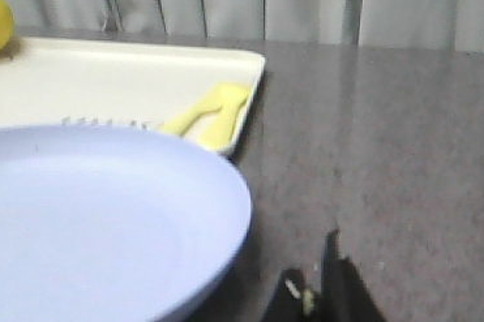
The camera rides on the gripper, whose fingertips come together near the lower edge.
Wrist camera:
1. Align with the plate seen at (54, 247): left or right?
left
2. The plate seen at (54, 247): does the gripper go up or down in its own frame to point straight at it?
down
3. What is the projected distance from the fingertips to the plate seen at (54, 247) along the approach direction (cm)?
roughly 20.1 centimetres
